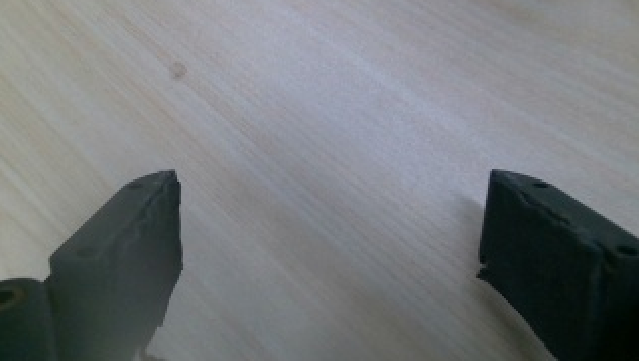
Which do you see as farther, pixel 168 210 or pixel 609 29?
pixel 609 29

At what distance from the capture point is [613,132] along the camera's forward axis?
11.6cm

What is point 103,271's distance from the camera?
6.4 cm

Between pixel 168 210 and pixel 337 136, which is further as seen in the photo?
pixel 337 136

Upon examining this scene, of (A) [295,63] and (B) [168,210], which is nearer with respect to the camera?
(B) [168,210]

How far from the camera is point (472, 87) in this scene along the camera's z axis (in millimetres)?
124

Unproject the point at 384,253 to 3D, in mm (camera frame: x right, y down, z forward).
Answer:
(17, 20, 121)

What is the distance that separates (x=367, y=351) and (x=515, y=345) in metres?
0.036

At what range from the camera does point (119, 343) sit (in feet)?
0.224

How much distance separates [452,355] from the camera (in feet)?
0.371

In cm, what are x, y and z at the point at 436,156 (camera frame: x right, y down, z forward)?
(3.2, -0.7, 12.3)

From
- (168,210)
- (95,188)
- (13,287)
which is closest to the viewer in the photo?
(13,287)

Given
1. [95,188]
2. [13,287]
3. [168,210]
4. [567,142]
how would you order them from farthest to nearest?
[95,188], [567,142], [168,210], [13,287]

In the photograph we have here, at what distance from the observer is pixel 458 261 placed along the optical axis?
0.384ft

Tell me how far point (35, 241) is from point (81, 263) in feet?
0.324

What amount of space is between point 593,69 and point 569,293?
0.246ft

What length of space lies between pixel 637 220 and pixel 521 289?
50 mm

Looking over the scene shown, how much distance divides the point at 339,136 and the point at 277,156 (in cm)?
2.0

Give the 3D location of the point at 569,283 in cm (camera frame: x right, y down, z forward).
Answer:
(4.0, 1.6, 7.2)

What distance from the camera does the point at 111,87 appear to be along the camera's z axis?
0.146m

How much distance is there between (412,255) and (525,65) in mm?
61

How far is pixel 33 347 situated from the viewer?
0.174ft

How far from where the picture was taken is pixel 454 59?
0.416 feet
